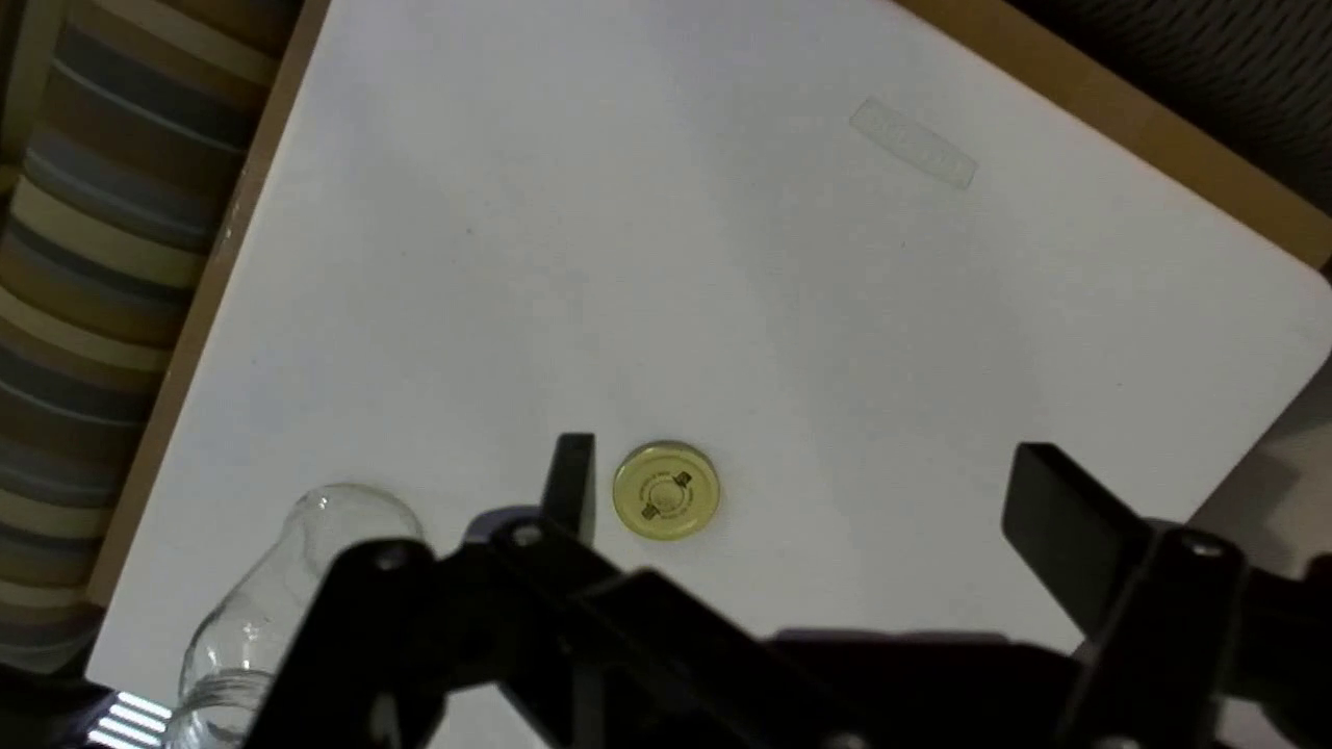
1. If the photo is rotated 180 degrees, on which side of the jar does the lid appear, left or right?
Left
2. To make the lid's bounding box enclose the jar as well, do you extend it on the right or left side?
Left
